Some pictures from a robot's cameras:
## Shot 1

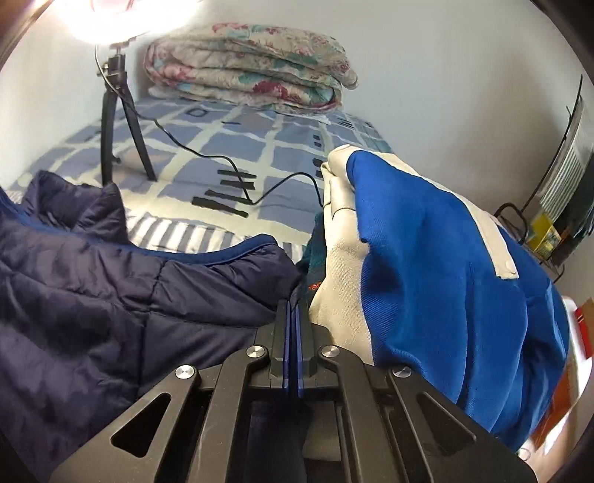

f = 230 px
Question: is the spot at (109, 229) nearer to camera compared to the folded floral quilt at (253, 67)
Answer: yes

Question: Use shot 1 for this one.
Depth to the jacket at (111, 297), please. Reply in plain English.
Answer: Somewhere near 4.7 inches.

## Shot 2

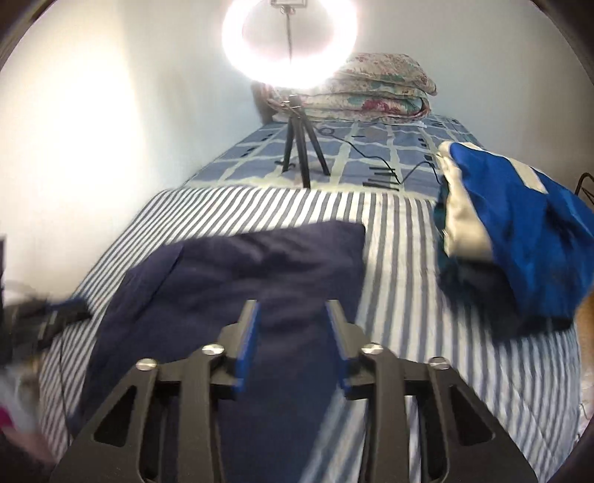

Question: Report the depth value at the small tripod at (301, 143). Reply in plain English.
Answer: Around 16.9 inches.

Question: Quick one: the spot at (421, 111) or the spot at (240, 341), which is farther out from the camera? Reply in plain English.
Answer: The spot at (421, 111) is more distant.

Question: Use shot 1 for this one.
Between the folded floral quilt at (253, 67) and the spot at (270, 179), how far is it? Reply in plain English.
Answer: That's roughly 20.1 inches.

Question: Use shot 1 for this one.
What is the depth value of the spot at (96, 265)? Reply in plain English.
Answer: About 5.1 inches from the camera.

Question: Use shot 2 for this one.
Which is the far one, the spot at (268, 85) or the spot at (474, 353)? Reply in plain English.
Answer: The spot at (268, 85), I'd say.

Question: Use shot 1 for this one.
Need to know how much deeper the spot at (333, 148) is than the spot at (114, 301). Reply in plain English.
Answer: 17.1 inches behind.

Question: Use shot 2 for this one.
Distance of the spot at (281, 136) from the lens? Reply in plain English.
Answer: It's about 30.8 inches away.

